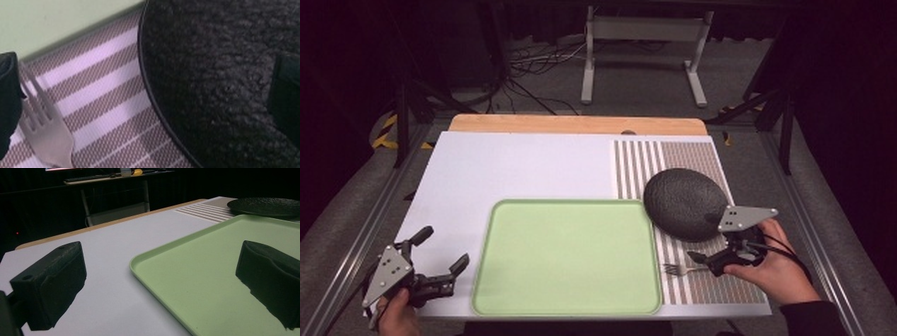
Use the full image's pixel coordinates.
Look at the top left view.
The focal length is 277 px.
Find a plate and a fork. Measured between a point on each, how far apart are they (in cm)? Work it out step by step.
Plate: at (257, 65), depth ≈ 19.7 cm
Fork: at (47, 138), depth ≈ 16.7 cm
Offset in the image plane ≈ 14.8 cm
Depth offset = 19.7 - 16.7 = 3.0 cm
Distance = sqrt(offset in the image plane^2 + depth offset^2) = sqrt(14.8^2 + 3.0^2) = 15.1 cm
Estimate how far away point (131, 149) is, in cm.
16.9
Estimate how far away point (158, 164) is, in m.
0.166
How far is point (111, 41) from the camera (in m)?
0.206
